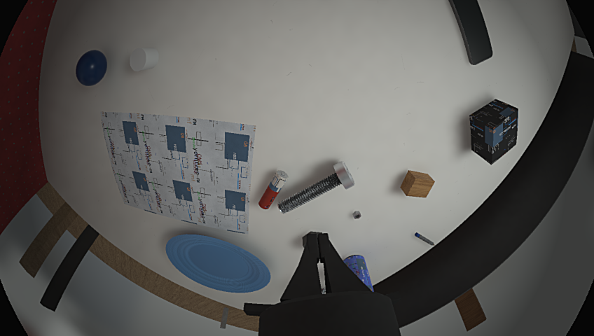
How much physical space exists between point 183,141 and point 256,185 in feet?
0.421

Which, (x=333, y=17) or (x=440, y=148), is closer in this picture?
(x=333, y=17)

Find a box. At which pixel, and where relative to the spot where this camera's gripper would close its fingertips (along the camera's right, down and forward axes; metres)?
[494,130], offset (0.279, -0.110, 0.037)

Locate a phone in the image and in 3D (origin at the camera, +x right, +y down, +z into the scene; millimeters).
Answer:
(467, 32), at (248, -197, 160)

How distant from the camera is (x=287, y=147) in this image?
262 mm

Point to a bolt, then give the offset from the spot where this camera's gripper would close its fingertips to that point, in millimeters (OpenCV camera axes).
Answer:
[319, 188], offset (14, -26, 119)

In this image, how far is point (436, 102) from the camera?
22.8cm

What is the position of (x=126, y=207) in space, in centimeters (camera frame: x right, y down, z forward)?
(-38.4, 8.9, 32.1)

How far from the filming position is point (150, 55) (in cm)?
17.1

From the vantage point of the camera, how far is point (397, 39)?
18.8 cm

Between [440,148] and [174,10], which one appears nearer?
[174,10]

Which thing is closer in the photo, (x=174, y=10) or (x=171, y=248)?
(x=174, y=10)

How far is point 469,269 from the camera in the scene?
0.345 m

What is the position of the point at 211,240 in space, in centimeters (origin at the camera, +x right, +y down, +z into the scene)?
(-16.5, 13.9, 33.7)

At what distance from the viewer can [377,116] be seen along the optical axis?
9.49 inches

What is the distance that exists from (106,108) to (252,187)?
0.980ft

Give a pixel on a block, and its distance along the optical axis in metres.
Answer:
[417, 184], 0.269 metres

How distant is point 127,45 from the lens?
16.9 centimetres

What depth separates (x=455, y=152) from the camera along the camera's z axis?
10.63 inches

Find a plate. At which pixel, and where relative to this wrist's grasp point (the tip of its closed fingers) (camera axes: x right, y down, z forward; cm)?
[217, 264], offset (-20.4, 17.4, 25.4)

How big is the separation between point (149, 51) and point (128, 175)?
0.237 metres

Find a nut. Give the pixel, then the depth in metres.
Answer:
(357, 215), 0.328 metres

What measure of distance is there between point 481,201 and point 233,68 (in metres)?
0.596
